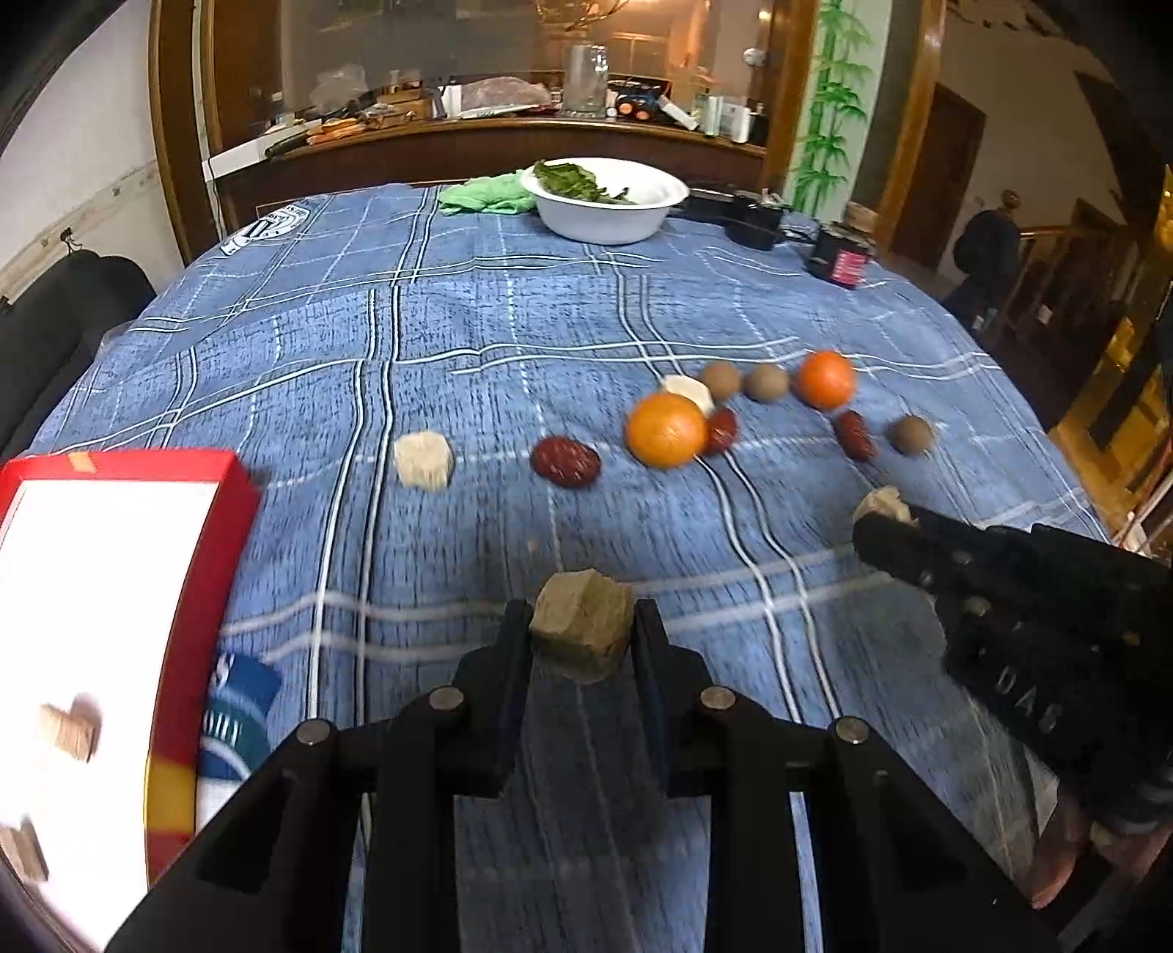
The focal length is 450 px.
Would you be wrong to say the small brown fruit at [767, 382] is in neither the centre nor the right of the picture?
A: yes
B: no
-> A
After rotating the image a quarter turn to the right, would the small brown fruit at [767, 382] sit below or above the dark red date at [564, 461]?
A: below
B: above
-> A
